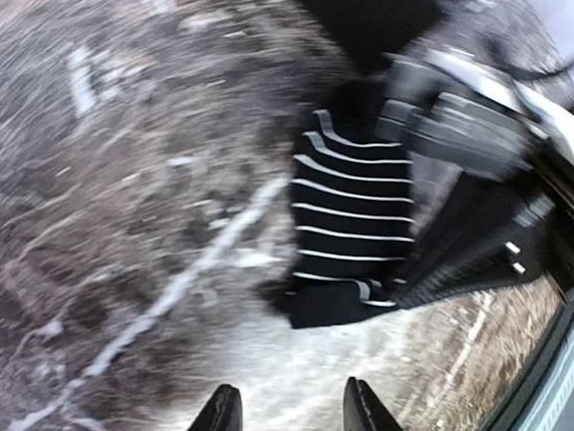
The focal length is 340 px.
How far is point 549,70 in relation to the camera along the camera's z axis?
0.38m

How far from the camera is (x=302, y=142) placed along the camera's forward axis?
17.7 cm

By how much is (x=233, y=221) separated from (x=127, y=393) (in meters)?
0.09

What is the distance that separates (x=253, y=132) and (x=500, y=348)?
9.49 inches

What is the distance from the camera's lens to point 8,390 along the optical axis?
101mm

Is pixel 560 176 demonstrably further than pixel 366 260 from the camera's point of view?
No

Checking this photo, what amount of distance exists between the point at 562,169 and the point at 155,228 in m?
0.17

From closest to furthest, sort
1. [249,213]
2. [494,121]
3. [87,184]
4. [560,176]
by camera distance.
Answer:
[494,121] → [560,176] → [87,184] → [249,213]

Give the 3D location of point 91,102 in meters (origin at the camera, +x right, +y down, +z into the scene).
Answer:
(-0.091, -0.053, 0.137)

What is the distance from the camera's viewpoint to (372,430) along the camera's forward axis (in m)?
0.06

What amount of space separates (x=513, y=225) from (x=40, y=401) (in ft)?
0.69

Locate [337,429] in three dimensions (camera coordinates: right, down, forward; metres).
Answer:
(0.027, 0.114, 0.159)

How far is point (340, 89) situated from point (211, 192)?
10.0 centimetres

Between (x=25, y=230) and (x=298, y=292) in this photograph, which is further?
(x=298, y=292)

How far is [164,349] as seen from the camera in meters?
0.13

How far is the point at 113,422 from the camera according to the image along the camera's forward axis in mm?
118

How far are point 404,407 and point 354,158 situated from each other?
0.15 meters

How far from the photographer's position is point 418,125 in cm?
8.8

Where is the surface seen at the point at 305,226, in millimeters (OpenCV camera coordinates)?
(9, 5, 169)

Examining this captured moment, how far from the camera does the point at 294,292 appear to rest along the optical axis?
162mm

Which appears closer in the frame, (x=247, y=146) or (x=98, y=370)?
(x=98, y=370)

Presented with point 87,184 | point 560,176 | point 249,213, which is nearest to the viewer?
point 560,176

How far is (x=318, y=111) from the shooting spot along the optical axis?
185 millimetres
